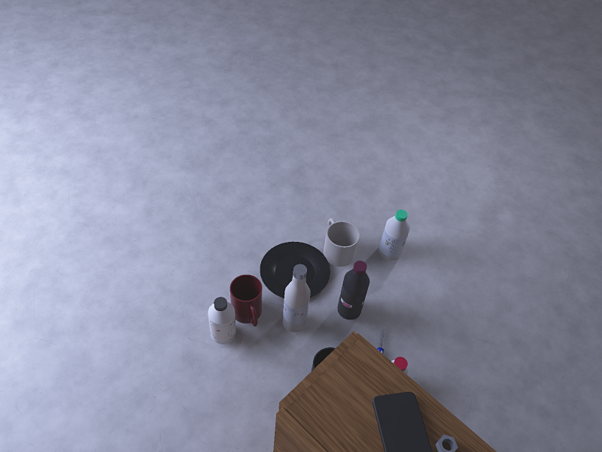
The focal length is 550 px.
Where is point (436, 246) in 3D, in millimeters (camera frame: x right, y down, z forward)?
(385, 59, 1557)

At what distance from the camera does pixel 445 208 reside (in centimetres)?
165.3

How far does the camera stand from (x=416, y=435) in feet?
2.63

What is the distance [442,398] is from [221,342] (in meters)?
0.54

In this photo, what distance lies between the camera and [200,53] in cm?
207.5

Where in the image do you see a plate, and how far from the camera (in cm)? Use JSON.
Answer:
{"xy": [284, 264], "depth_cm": 147.9}

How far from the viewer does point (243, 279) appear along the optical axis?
1.34m

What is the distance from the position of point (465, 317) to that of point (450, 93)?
94.8cm

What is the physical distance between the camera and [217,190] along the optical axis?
163.8 centimetres

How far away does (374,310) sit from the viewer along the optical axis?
1.41 metres

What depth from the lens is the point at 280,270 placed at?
1466 millimetres

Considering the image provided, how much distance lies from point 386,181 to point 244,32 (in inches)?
36.71

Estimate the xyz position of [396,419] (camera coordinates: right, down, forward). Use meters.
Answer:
(0.144, 0.289, 0.817)

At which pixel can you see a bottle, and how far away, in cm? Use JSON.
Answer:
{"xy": [354, 291], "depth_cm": 128.9}

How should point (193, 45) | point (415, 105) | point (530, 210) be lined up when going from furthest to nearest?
point (193, 45) > point (415, 105) > point (530, 210)

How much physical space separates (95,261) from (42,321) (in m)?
0.20

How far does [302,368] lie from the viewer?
1298mm

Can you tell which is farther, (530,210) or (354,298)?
(530,210)

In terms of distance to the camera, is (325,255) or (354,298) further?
(325,255)
